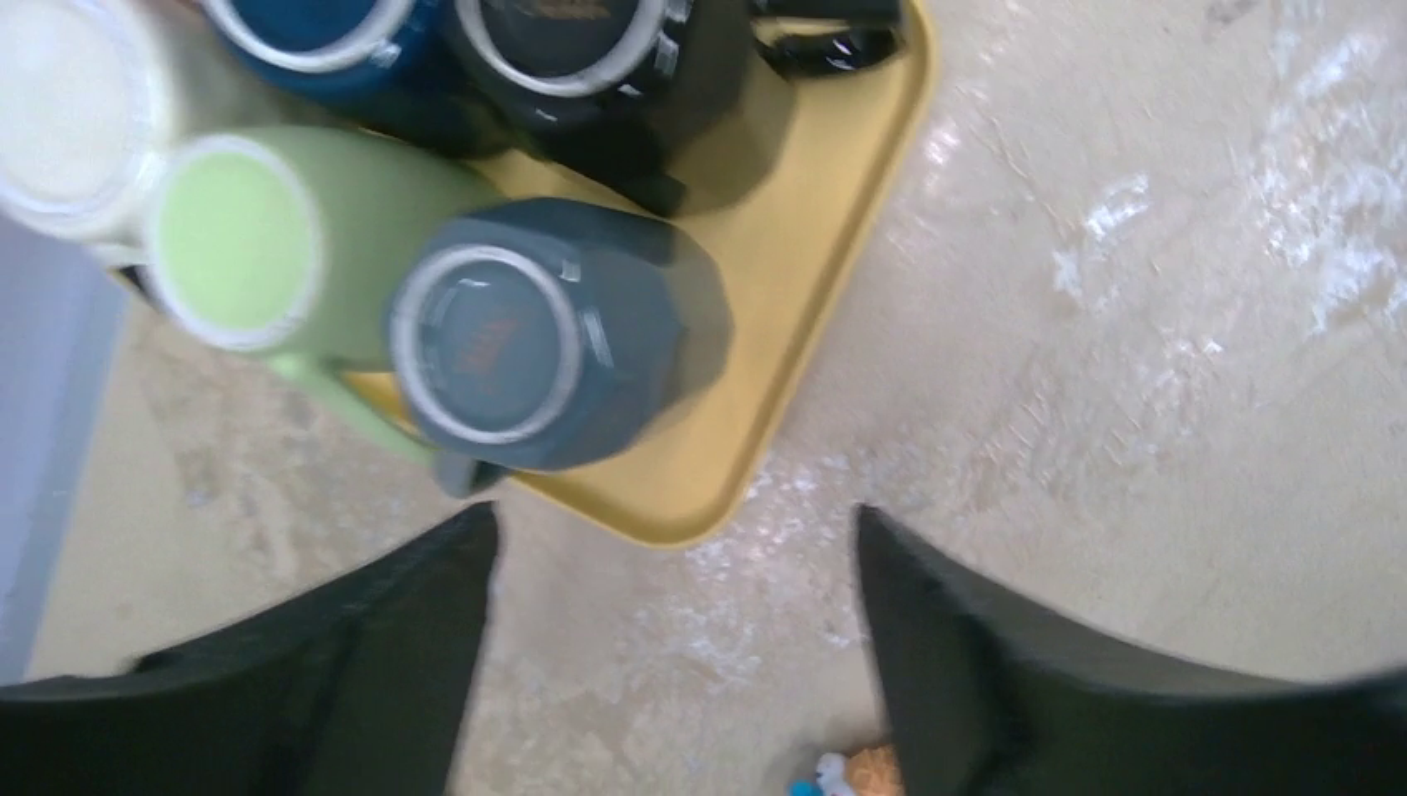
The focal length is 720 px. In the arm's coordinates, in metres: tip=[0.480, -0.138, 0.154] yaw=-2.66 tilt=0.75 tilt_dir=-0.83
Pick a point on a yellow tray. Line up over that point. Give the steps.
Yellow tray: pixel (783, 241)
Going straight down, the gripper lands at: (768, 430)
Offset right in the image: about 0.004 m
Offset up in the image: about 0.071 m
Image right, in the arm's axes = (cos(yaw), sin(yaw)) = (cos(-2.66), sin(-2.66)) = (-0.886, -0.463)
Image up, in the arm's axes = (-sin(yaw), cos(yaw)) = (0.463, -0.886)
Move = offset right * image right + offset up * image up = 0.004 * (-0.886, -0.463) + 0.071 * (0.463, -0.886) = (0.029, -0.065) m
New position = tip + move = (0.480, -0.138) + (0.029, -0.065) = (0.509, -0.203) m
Length of the move = sqrt(0.029^2 + (-0.065)^2) = 0.071 m
Lined up already (within 0.02 m)? 0.071 >= 0.02, so no
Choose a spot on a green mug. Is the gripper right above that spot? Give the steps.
Green mug: pixel (296, 214)
Going straight down, the gripper lands at: (768, 430)
Offset right in the image: about -0.110 m
Offset up in the image: about 0.069 m
Image right, in the arm's axes = (cos(yaw), sin(yaw)) = (cos(-2.66), sin(-2.66)) = (-0.886, -0.463)
Image up, in the arm's axes = (-sin(yaw), cos(yaw)) = (0.463, -0.886)
Move = offset right * image right + offset up * image up = -0.110 * (-0.886, -0.463) + 0.069 * (0.463, -0.886) = (0.129, -0.010) m
New position = tip + move = (0.480, -0.138) + (0.129, -0.010) = (0.609, -0.148) m
Length of the move = sqrt(0.129^2 + (-0.010)^2) = 0.129 m
Lined up (within 0.02 m)? 0.129 >= 0.02, so no
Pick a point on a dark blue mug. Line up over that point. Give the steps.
Dark blue mug: pixel (354, 53)
Going straight down, the gripper lands at: (768, 430)
Offset right in the image: about -0.101 m
Offset up in the image: about 0.113 m
Image right, in the arm's axes = (cos(yaw), sin(yaw)) = (cos(-2.66), sin(-2.66)) = (-0.886, -0.463)
Image up, in the arm's axes = (-sin(yaw), cos(yaw)) = (0.463, -0.886)
Move = offset right * image right + offset up * image up = -0.101 * (-0.886, -0.463) + 0.113 * (0.463, -0.886) = (0.142, -0.053) m
New position = tip + move = (0.480, -0.138) + (0.142, -0.053) = (0.622, -0.191) m
Length of the move = sqrt(0.142^2 + (-0.053)^2) = 0.152 m
Lined up already (within 0.02 m)? 0.152 >= 0.02, so no
